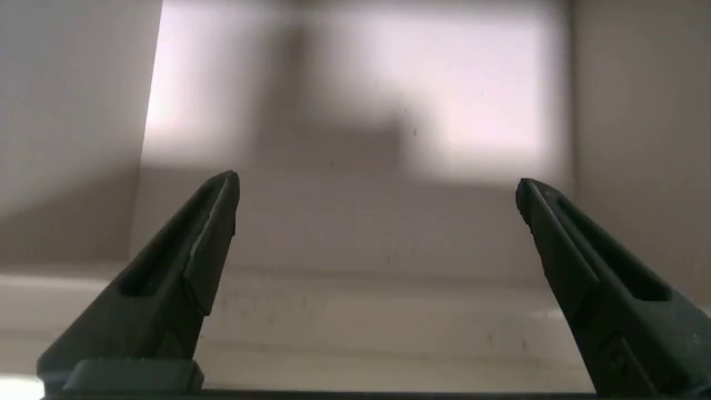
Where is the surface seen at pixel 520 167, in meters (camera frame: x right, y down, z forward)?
(0.115, -0.022, 0.254)

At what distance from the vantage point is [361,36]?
26.4 cm

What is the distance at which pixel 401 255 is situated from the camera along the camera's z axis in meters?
0.259

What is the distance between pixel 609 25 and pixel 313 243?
0.769 feet

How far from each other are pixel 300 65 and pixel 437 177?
0.126 meters

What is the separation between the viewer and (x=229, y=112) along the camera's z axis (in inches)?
10.36

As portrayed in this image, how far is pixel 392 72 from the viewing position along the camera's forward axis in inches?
10.30

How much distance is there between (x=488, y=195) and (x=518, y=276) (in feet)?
0.194

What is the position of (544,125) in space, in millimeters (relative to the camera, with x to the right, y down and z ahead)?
(133, -52, 256)

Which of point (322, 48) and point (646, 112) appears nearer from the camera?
point (646, 112)

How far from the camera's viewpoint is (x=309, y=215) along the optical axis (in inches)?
10.24

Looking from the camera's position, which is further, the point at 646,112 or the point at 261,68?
the point at 261,68

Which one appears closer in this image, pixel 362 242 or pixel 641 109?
pixel 641 109

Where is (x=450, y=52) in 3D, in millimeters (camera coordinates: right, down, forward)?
(68, -104, 261)

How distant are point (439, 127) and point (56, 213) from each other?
9.17 inches

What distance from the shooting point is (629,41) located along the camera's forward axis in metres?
0.207

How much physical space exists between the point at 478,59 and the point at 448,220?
117 mm

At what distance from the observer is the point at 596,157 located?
0.236 m

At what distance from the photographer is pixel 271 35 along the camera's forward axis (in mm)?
265

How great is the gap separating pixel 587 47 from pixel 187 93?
280mm

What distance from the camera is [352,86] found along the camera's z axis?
0.262 meters
